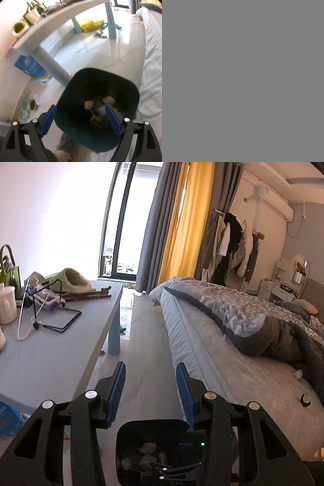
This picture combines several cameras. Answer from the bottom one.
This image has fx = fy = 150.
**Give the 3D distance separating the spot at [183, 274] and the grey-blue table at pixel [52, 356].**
190.4 cm

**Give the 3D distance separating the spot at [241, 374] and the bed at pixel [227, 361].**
6.1 cm

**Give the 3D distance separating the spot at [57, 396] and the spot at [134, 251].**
222.2 cm

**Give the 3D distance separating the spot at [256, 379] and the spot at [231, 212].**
228.4 cm

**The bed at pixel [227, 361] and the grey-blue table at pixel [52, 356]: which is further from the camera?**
the bed

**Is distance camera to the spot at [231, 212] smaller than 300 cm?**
yes

